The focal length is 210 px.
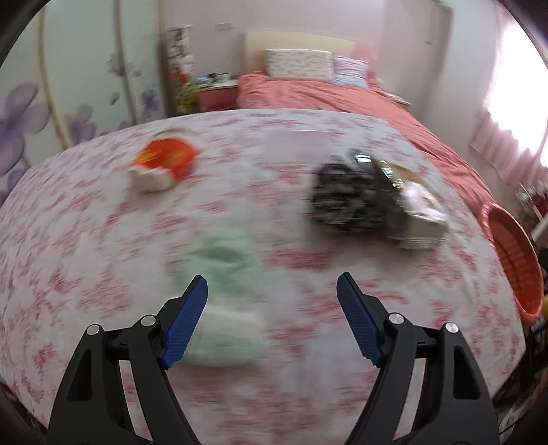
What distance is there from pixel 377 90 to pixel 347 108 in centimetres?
103.4

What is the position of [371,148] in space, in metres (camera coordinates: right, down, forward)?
(0.170, -0.128, 0.321)

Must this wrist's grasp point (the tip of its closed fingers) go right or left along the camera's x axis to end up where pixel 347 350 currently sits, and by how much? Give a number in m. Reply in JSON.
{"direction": "right", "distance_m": 0.054}

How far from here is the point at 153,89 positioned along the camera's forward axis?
1.53 m

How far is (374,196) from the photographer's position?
17.5 centimetres

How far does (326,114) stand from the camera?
0.42 metres

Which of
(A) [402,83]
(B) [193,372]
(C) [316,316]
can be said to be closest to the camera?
(B) [193,372]

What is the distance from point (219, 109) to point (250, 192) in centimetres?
192.7

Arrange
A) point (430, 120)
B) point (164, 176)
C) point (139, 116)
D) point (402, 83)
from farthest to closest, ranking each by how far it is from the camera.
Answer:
point (430, 120) → point (402, 83) → point (139, 116) → point (164, 176)

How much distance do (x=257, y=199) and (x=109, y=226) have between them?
179 millimetres

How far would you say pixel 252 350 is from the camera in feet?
0.39

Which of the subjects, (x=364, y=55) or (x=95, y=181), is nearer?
(x=95, y=181)

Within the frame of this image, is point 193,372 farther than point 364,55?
No

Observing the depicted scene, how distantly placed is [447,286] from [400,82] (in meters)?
3.12

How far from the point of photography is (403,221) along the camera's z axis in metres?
0.15

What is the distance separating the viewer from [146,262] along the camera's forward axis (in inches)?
6.54

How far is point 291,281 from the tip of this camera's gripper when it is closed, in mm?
38

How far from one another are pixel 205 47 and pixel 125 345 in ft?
8.34

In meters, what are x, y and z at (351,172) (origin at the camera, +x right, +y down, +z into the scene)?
(0.072, -0.046, 0.180)

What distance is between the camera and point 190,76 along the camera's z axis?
5.600ft

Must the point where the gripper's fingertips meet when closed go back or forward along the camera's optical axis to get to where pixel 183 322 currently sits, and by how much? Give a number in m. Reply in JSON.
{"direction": "back", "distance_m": 0.057}

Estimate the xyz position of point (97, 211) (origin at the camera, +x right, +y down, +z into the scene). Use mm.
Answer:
(-231, -16, 205)

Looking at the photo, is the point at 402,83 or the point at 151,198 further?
the point at 402,83

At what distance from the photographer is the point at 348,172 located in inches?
7.08

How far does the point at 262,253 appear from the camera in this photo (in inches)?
7.12

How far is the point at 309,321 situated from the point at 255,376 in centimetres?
5.6

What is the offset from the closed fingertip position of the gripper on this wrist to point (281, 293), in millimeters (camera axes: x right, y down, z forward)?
(6, 20, 26)
